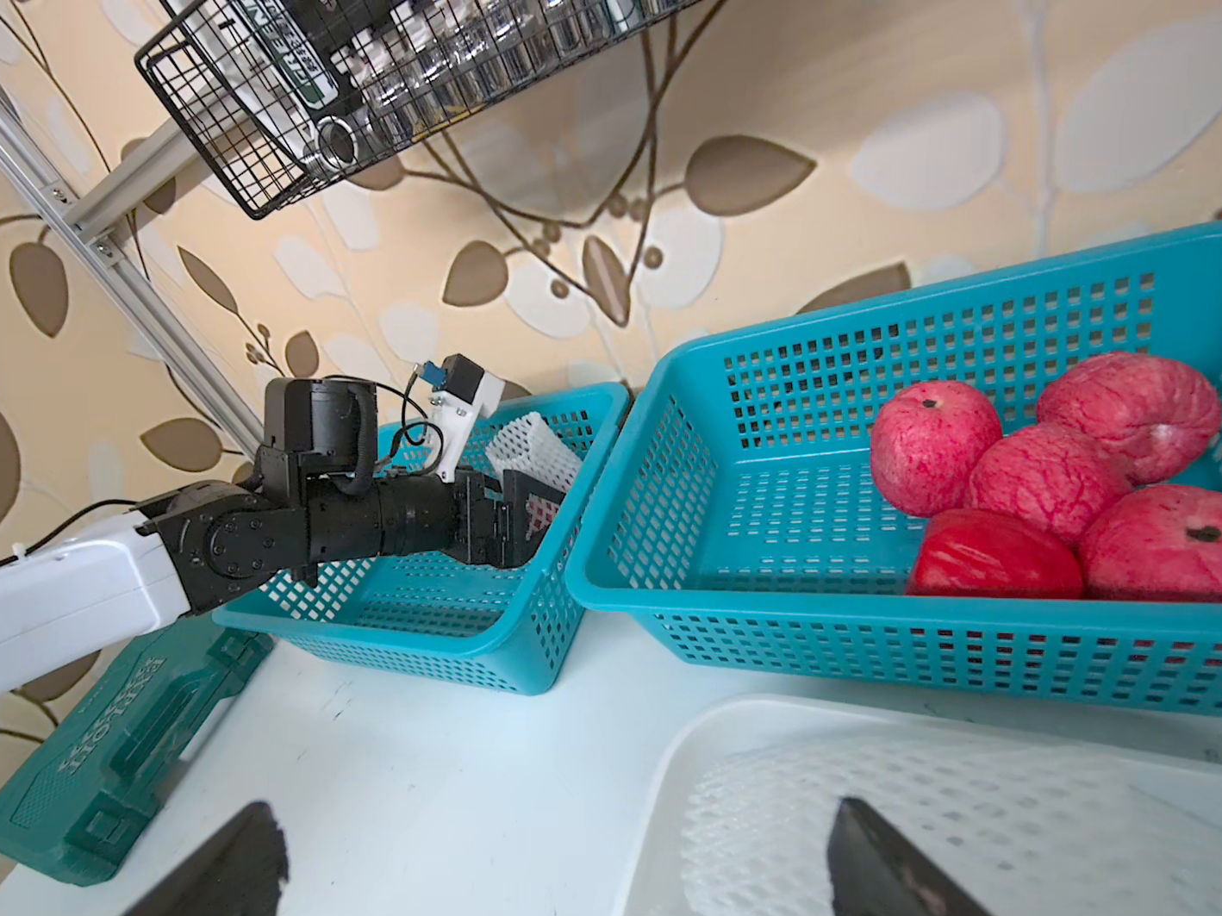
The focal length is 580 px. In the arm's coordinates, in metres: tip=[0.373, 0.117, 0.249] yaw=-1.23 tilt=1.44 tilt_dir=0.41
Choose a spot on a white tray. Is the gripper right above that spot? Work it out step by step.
White tray: pixel (689, 743)
Spot straight below the gripper: below the picture
Offset right in the picture ≈ -0.004 m
Offset up in the picture ≈ 0.124 m
Picture right, in the arm's axes = (cos(yaw), sin(yaw)) = (cos(-1.23), sin(-1.23)) = (0.334, -0.942)
Picture up, in the arm's axes = (-sin(yaw), cos(yaw)) = (0.942, 0.334)
Move = offset right * picture right + offset up * picture up = -0.004 * (0.334, -0.942) + 0.124 * (0.942, 0.334) = (0.115, 0.045) m
New position = tip + move = (0.373, 0.117) + (0.115, 0.045) = (0.488, 0.162) m
Distance to move = sqrt(0.115^2 + 0.045^2) = 0.123 m
Lined up (within 0.02 m)? 0.123 >= 0.02, so no
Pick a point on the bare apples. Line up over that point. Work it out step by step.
Bare apples: pixel (1041, 483)
Spot straight below the gripper: below the picture
Offset right in the picture ≈ 0.201 m
Offset up in the picture ≈ 0.204 m
Picture right, in the arm's axes = (cos(yaw), sin(yaw)) = (cos(-1.23), sin(-1.23)) = (0.334, -0.942)
Picture up, in the arm's axes = (-sin(yaw), cos(yaw)) = (0.942, 0.334)
Move = offset right * picture right + offset up * picture up = 0.201 * (0.334, -0.942) + 0.204 * (0.942, 0.334) = (0.259, -0.121) m
New position = tip + move = (0.373, 0.117) + (0.259, -0.121) = (0.632, -0.004) m
Distance to move = sqrt(0.259^2 + (-0.121)^2) = 0.286 m
Lined up before the move (within 0.02 m)? 0.286 >= 0.02, so no
